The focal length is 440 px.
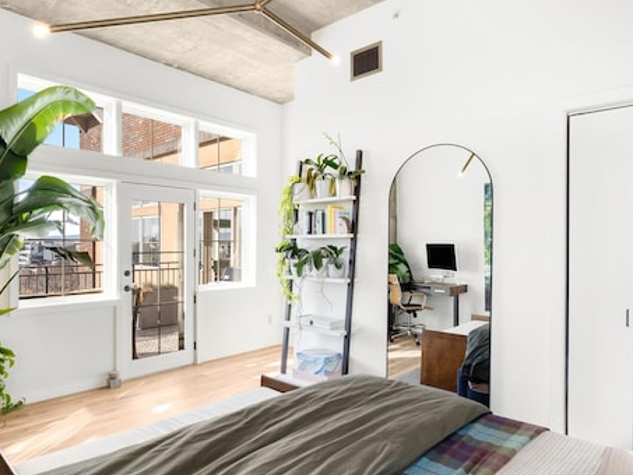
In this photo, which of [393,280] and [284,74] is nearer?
[393,280]

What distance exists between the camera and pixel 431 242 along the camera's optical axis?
10.4ft

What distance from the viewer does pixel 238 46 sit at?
384 centimetres

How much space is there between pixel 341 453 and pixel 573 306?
1959 mm

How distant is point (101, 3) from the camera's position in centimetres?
308

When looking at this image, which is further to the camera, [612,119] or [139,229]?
[139,229]

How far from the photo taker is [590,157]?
102 inches

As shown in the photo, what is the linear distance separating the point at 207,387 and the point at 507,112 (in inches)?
122

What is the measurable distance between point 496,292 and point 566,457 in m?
1.45

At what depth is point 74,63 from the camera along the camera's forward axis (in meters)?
3.54

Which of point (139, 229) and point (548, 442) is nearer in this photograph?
point (548, 442)

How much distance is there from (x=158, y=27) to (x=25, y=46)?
1.01 metres

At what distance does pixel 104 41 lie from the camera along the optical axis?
12.0 ft

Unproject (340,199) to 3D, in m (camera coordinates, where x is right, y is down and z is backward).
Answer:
(0.19, -0.31, -3.61)

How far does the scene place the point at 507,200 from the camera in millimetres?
2839

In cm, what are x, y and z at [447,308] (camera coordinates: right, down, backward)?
(90, 49, -308)

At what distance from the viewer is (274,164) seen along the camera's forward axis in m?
5.21

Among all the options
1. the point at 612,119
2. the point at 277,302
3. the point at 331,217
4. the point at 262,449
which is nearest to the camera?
the point at 262,449

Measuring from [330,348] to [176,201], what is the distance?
2041mm

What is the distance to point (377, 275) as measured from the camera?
352 cm

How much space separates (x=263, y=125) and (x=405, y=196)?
241 centimetres

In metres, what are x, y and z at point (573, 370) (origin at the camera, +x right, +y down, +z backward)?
(1.48, 0.78, -2.63)

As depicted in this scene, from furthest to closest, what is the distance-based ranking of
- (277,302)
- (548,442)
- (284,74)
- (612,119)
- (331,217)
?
1. (277,302)
2. (284,74)
3. (331,217)
4. (612,119)
5. (548,442)
